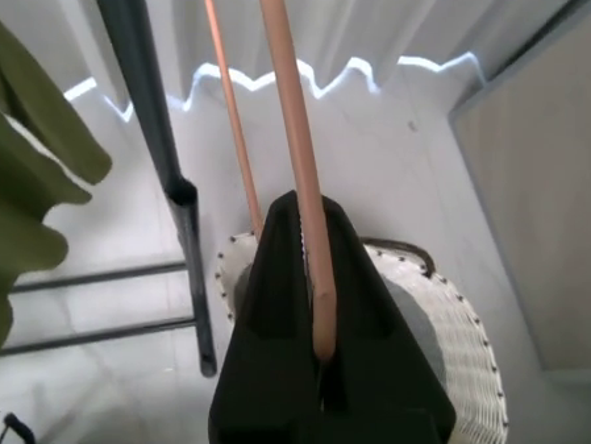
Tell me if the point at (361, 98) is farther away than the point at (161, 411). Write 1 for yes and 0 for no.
1
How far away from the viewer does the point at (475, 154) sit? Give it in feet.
4.4 ft.
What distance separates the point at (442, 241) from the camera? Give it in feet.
4.2 ft.
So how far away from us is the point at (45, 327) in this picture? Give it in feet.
3.3 ft.
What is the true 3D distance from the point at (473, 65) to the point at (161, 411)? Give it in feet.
4.8 ft.
